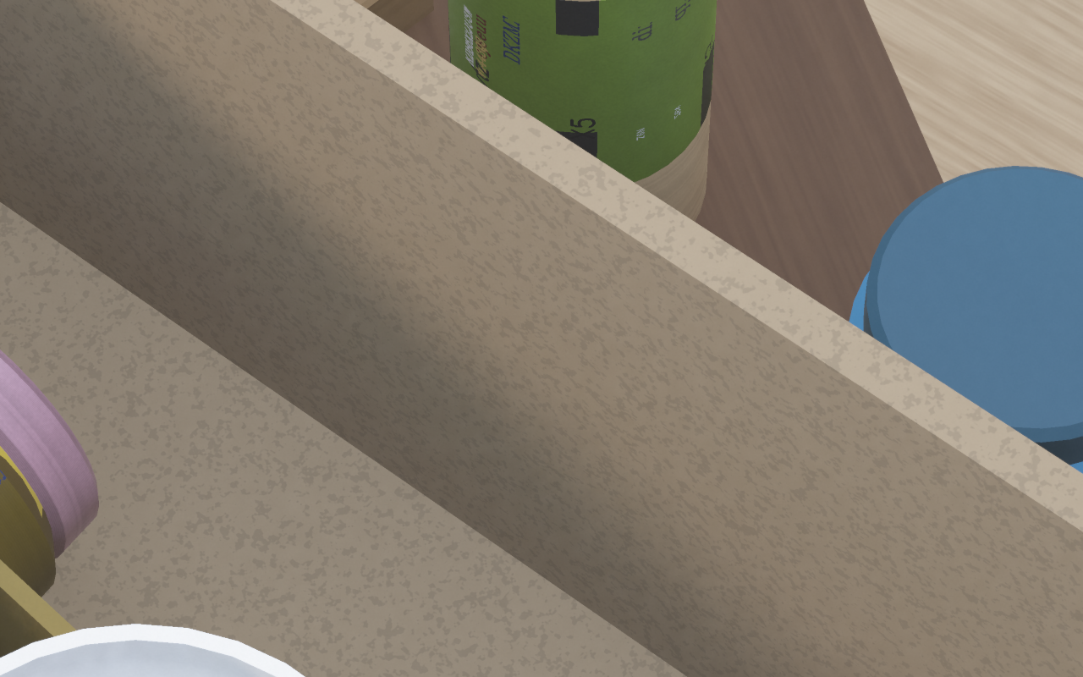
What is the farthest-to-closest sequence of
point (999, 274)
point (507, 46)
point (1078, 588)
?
point (507, 46) > point (999, 274) > point (1078, 588)

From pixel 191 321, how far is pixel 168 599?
0.226 ft

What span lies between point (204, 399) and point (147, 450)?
0.060 ft

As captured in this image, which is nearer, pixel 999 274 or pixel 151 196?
pixel 999 274

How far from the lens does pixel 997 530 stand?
2.662 ft

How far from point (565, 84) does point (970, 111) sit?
46.53 inches

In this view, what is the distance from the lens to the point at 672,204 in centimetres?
100.2

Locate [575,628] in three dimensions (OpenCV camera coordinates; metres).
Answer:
(0.008, 0.065, 0.966)

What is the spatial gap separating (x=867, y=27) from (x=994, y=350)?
211 mm

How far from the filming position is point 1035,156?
2.093m

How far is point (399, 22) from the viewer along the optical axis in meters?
1.045

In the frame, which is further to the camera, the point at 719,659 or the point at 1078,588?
the point at 719,659

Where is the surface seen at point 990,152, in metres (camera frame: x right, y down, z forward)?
(0.217, -0.090, 2.094)

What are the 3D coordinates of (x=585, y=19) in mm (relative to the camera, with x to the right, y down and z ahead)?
(9, -68, 922)

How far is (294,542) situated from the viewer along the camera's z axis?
38.50 inches

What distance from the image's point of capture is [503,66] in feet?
3.108

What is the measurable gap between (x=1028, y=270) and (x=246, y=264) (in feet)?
0.607

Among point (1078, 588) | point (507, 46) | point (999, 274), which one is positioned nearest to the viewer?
point (1078, 588)

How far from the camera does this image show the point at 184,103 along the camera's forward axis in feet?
2.996

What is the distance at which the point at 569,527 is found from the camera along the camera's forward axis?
94.3 cm

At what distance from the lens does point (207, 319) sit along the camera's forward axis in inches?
39.07

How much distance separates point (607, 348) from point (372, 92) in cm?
7.0

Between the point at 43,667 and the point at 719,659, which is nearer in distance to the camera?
the point at 43,667
